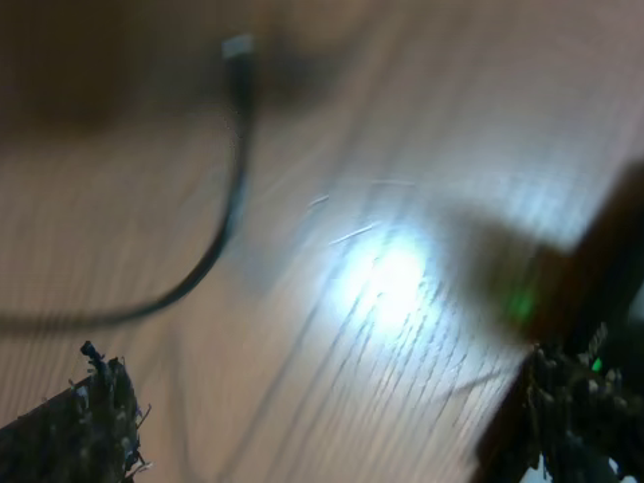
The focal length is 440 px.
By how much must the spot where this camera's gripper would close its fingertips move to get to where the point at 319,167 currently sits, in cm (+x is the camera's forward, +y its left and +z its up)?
(11.1, 0.1, 7.0)

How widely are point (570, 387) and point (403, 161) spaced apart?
0.477 feet

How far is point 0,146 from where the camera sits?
0.192 m

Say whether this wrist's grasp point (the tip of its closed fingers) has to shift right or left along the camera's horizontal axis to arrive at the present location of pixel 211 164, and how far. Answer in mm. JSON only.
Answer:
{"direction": "left", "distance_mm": 52}

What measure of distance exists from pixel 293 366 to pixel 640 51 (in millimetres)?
231

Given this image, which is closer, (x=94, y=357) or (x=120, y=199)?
(x=120, y=199)

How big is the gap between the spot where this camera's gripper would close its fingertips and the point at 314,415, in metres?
0.162

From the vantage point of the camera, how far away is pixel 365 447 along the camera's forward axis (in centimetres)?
25.4

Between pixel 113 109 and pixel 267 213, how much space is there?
0.269 feet

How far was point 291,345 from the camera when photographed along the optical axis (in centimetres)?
23.1

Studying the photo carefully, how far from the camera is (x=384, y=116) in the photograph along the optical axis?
20.2 centimetres

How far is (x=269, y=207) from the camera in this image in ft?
0.688

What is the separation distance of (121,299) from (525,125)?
21.6 centimetres

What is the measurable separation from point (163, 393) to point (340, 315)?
4.09 inches

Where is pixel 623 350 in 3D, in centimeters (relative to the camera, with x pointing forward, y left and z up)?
(21.0, -14.7, -5.3)

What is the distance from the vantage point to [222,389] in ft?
0.771

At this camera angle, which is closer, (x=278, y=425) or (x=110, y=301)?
(x=110, y=301)

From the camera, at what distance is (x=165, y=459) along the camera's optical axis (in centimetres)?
24.5

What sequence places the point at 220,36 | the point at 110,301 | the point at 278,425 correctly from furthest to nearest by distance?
1. the point at 278,425
2. the point at 110,301
3. the point at 220,36

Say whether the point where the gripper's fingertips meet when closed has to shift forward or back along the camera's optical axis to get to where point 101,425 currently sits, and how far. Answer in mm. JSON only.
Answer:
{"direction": "back", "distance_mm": 17}

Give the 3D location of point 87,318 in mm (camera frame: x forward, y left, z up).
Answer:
(218, 117, -39)

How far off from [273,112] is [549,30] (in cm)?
13.2

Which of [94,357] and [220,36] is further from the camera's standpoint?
[94,357]

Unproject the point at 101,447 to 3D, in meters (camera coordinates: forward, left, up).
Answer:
(0.079, 0.040, -0.037)

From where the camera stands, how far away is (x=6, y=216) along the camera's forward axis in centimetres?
20.1

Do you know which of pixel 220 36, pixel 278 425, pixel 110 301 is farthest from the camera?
pixel 278 425

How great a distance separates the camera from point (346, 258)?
22.0 centimetres
